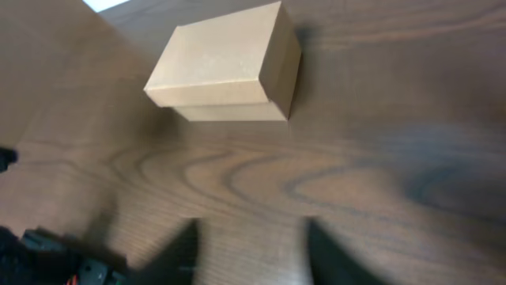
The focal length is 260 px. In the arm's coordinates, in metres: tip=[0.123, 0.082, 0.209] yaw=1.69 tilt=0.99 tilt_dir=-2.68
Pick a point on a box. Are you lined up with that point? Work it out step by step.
Box: pixel (224, 76)
Going straight down, the gripper lands at: (346, 262)
Error right in the image ≈ -0.095 m
Error up in the image ≈ 0.204 m
Image right, in the arm's axes = (cos(yaw), sin(yaw)) = (cos(1.69), sin(1.69)) = (-0.119, 0.993)
Image up, in the arm's axes = (-sin(yaw), cos(yaw)) = (-0.993, -0.119)
Move = error right × image right + error up × image up = -0.095 × (-0.119, 0.993) + 0.204 × (-0.993, -0.119) = (-0.191, -0.119) m
Target = tip + move = (0.123, 0.082) + (-0.191, -0.119) = (-0.068, -0.037) m
Distance to move = √((-0.191)² + (-0.119)²) = 0.225 m
Lined up (within 0.02 m)? 0.225 ≥ 0.02, so no
